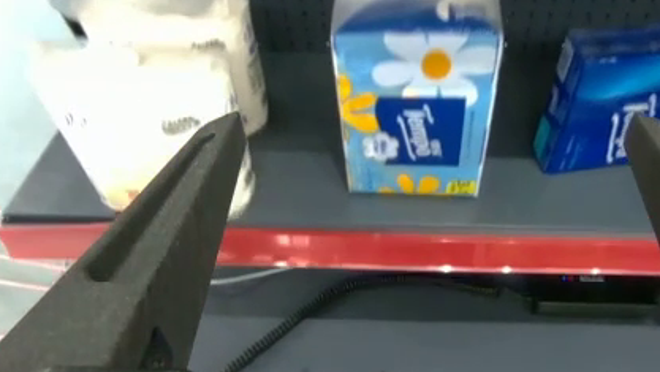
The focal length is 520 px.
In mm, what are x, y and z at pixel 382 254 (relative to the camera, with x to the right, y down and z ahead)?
(53, 67, 521)

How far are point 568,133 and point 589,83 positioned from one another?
6.5 centimetres

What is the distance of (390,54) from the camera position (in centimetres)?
40.3

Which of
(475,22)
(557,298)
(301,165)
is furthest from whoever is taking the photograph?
(557,298)

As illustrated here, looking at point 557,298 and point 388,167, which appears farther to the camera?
point 557,298

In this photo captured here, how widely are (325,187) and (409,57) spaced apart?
7.66 inches

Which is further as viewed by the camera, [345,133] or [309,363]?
[309,363]

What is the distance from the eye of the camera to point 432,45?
39.1 centimetres

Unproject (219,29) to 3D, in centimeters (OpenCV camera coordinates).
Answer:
(-10.4, -14.9, 50.6)

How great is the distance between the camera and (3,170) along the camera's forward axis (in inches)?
48.37

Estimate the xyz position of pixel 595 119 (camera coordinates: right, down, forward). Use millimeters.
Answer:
(253, -62, 471)

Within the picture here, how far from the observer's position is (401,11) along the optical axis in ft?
1.308

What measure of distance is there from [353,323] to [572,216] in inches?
17.98

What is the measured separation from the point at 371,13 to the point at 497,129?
253 mm

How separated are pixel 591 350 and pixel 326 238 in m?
0.527

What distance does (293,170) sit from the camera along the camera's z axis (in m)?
0.575

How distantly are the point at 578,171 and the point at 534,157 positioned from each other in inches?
1.91

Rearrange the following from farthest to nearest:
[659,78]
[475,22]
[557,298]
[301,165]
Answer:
[557,298] > [301,165] > [659,78] > [475,22]

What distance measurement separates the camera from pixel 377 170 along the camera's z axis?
1.661 ft

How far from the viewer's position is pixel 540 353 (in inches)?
31.39

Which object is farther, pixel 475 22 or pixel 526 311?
pixel 526 311

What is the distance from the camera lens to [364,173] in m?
0.513

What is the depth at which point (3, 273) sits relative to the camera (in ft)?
3.573
